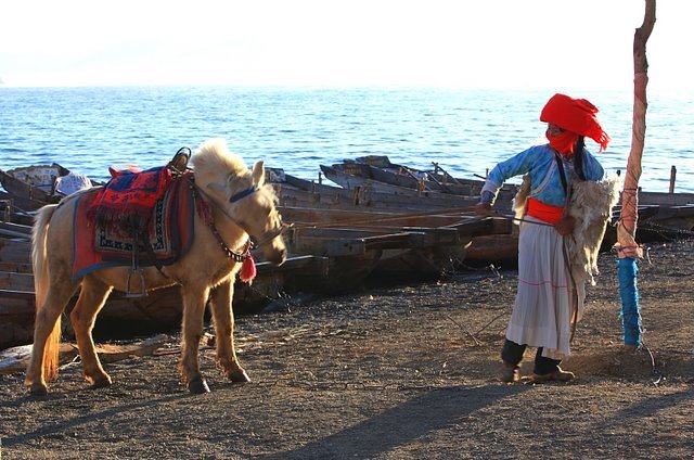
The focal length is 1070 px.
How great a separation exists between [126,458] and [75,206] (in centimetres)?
243

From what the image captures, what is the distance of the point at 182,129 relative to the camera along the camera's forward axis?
252 feet

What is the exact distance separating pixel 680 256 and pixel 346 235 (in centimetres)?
502

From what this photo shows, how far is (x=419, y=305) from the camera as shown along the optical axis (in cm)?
1260

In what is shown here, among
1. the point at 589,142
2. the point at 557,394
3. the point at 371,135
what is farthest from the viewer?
the point at 371,135

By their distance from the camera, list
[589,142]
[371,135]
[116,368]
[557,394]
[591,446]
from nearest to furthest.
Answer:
[591,446], [557,394], [116,368], [589,142], [371,135]

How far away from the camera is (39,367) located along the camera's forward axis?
7730 mm

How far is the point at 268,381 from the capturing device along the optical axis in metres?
7.96

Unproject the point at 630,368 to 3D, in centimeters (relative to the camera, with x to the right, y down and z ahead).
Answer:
(211, 103, 798)

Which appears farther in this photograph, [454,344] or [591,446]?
[454,344]

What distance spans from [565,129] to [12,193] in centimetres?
1465

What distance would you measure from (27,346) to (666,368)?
5.23 meters

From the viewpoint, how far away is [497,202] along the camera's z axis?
59.2 feet

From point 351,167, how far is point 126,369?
652 inches

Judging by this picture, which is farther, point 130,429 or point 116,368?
point 116,368

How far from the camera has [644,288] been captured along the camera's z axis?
12.2 meters

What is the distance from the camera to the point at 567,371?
7.93m

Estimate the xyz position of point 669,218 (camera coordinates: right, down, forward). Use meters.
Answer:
(5.36, -0.19, 17.81)

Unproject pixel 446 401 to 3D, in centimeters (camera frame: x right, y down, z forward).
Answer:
(63, 109, 682)

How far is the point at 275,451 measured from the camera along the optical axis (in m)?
5.93

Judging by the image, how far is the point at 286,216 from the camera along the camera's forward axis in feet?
53.8

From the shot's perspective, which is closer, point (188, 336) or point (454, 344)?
point (188, 336)

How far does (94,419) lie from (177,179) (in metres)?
1.81
